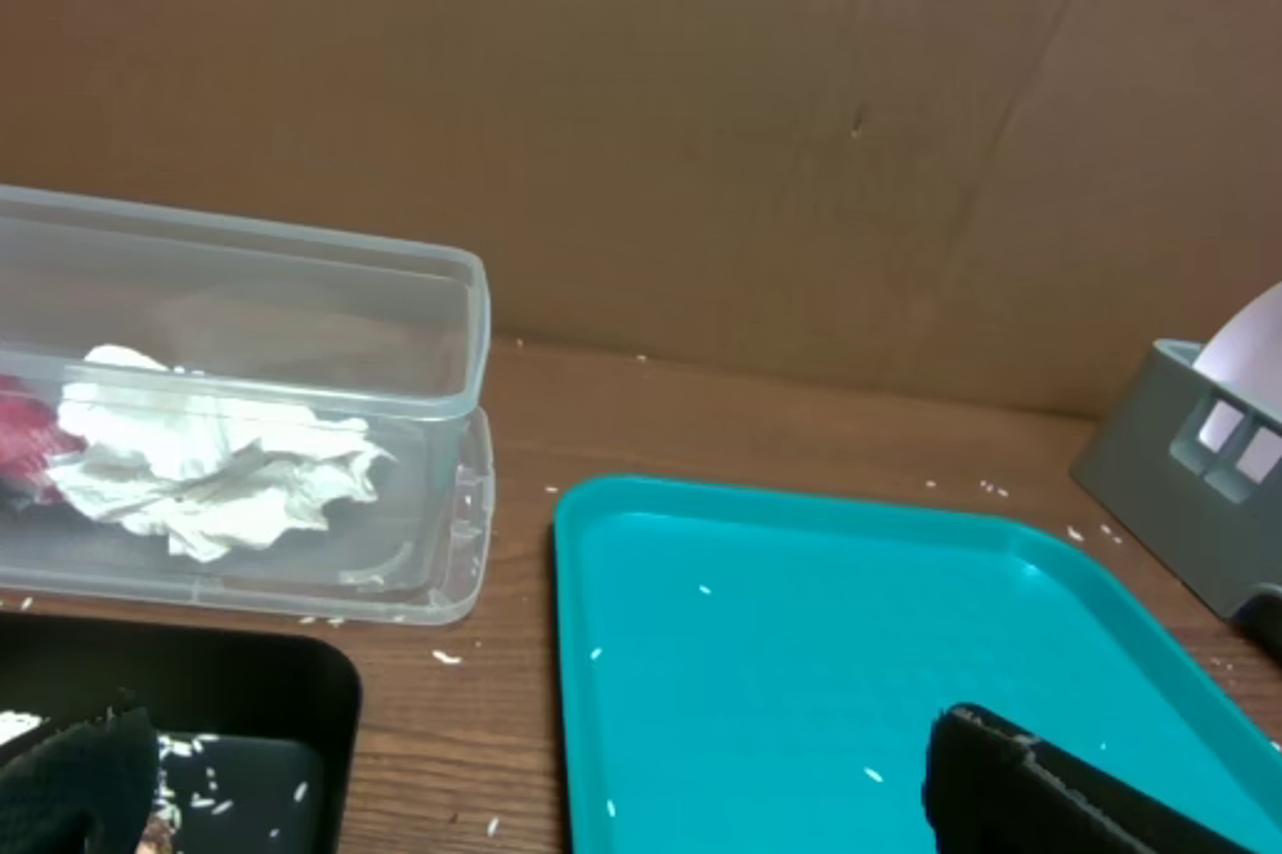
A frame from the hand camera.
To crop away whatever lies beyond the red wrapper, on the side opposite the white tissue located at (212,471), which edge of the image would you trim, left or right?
left
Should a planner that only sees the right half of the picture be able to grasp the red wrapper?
no
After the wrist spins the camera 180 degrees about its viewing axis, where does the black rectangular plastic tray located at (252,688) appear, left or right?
right
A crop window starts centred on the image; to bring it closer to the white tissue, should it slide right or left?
left
